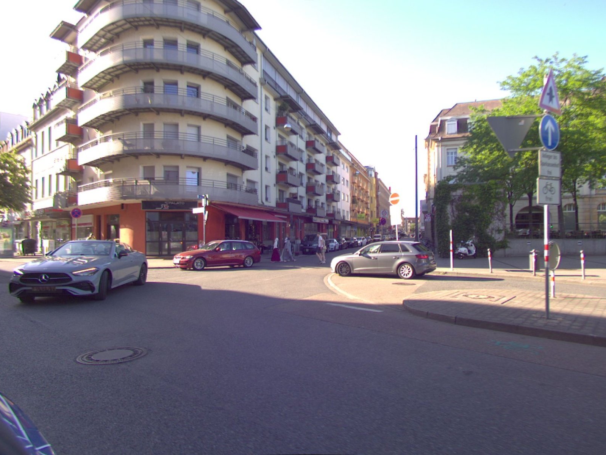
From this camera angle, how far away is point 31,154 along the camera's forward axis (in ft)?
138

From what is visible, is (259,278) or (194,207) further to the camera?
(194,207)

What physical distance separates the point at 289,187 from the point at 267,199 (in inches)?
188

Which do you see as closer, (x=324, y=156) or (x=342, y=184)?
(x=324, y=156)

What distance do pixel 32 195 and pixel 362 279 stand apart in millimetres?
42573

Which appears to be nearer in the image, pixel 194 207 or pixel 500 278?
pixel 500 278

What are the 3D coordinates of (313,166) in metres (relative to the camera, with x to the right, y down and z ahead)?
(1.40, -7.41, 47.18)

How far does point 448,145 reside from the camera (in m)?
62.4

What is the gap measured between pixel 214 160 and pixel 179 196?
4158 millimetres

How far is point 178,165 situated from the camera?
2585cm

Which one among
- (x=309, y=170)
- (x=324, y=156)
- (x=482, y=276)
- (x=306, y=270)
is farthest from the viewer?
(x=324, y=156)

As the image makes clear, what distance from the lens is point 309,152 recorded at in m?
49.4

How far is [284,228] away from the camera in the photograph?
40.6 metres

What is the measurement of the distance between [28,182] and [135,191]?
18.9 m

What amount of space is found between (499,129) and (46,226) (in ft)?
141

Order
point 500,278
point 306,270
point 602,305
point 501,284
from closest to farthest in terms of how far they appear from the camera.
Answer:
point 602,305
point 501,284
point 500,278
point 306,270

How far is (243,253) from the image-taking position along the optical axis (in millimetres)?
19347

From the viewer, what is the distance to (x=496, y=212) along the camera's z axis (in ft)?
82.2

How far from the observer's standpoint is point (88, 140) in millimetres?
30582

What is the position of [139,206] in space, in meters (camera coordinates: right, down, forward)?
(-10.96, -1.33, 25.62)

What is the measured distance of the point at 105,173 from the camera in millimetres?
28939

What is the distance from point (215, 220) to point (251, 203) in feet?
10.7

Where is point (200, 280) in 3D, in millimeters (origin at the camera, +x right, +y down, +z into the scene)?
(-3415, 1706, 12737)
